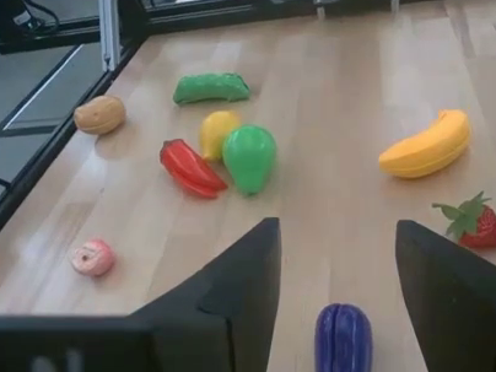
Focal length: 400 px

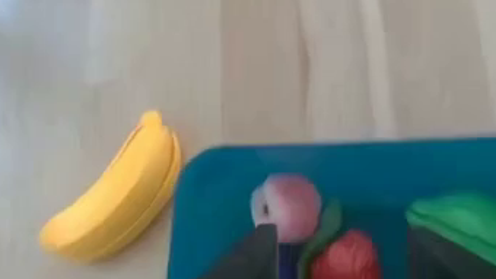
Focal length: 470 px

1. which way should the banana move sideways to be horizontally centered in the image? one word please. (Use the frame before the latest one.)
left
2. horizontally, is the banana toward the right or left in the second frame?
left
